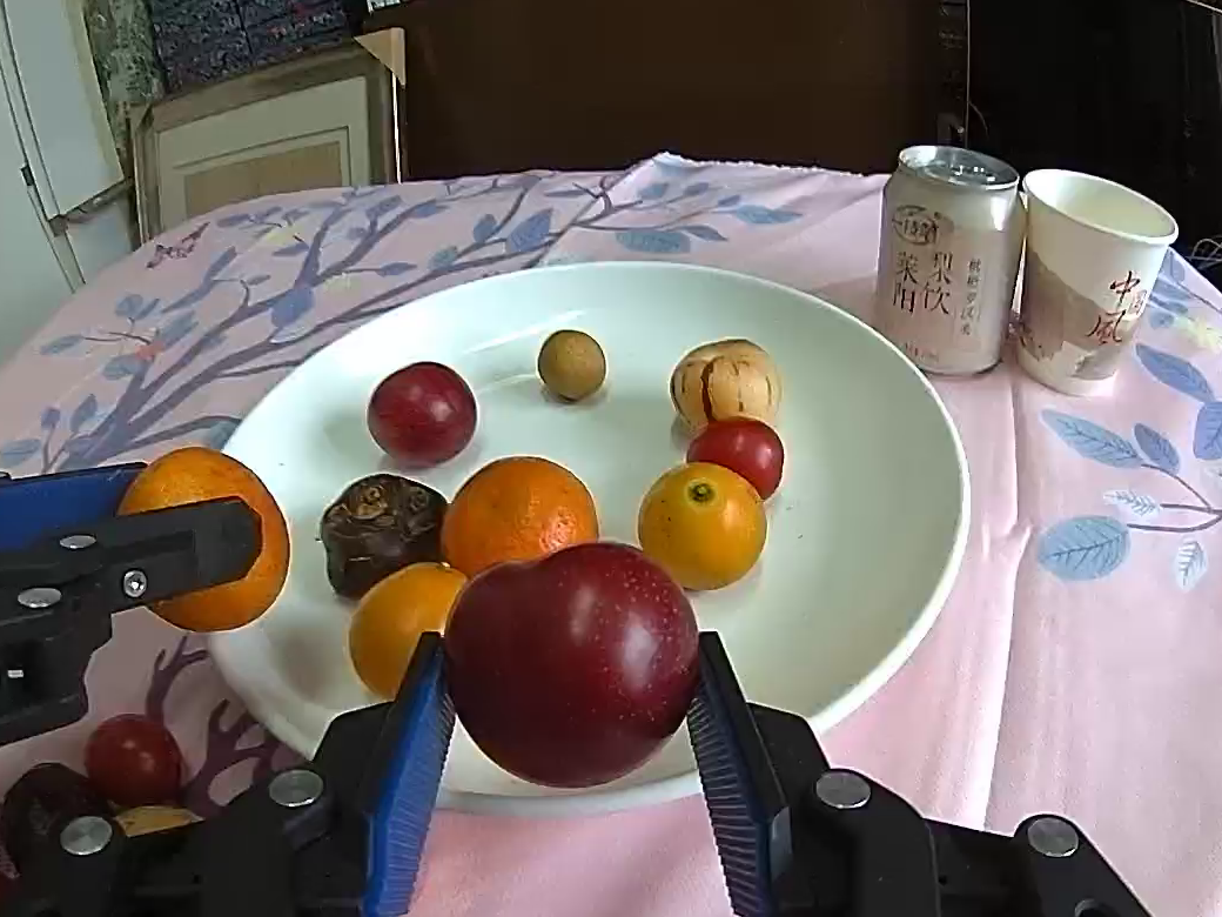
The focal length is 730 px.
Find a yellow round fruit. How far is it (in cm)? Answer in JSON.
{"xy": [700, 514], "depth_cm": 18.9}
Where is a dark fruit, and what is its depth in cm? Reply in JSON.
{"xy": [421, 414], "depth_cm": 25.0}
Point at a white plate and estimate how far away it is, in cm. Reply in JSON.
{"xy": [851, 579], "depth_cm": 19.9}
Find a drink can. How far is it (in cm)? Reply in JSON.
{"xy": [949, 201], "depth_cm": 24.0}
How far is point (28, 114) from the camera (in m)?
0.962
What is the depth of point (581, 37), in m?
0.936
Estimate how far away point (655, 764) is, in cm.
14.5
